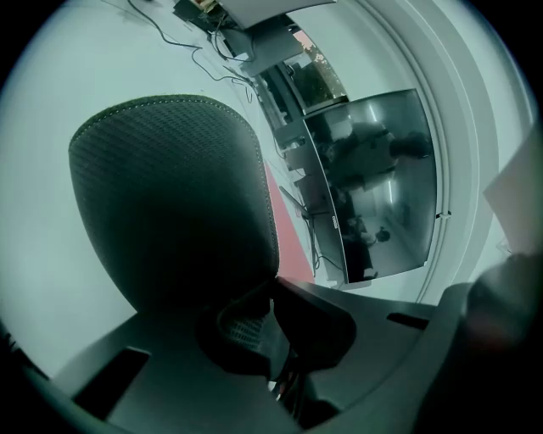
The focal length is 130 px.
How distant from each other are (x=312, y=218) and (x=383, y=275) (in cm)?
38.9

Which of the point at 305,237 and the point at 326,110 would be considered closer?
the point at 326,110

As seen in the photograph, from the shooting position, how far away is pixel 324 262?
0.610 meters

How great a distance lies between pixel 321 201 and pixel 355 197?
0.143 m

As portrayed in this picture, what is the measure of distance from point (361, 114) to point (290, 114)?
0.606 meters

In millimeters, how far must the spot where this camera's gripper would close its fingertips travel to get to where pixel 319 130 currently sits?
350

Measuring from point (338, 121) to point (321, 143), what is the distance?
75mm

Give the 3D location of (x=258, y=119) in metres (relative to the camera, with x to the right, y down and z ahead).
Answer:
(-0.040, -0.301, 0.350)

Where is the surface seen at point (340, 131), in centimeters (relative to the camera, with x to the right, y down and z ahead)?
(17.8, -21.6, 27.4)

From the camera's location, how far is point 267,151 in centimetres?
33.6

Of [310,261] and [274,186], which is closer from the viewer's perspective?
[274,186]

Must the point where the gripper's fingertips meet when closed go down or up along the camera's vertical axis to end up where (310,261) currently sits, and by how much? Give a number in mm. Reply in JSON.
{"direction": "down", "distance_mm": 108}

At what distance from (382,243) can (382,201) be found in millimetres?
156

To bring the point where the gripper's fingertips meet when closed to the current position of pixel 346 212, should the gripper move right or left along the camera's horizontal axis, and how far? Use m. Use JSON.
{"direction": "right", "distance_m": 0.220}

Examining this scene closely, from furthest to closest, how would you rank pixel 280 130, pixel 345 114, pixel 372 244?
pixel 280 130
pixel 372 244
pixel 345 114

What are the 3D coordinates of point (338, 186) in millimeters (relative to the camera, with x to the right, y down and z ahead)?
(191, -83, 336)

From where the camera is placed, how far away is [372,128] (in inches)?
9.44

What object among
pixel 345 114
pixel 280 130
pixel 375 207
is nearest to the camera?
pixel 345 114

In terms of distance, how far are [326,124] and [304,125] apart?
0.058 meters

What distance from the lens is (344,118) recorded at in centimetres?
25.6

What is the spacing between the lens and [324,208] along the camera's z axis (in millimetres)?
472

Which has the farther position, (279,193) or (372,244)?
(372,244)

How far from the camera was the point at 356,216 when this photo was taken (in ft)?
1.155

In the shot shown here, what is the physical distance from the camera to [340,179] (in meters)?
0.326

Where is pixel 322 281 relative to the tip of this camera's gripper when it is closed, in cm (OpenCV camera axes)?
(24.1, 26.8, 44.9)

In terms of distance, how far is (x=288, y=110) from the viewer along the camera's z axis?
0.685 meters

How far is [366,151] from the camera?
10.68 inches
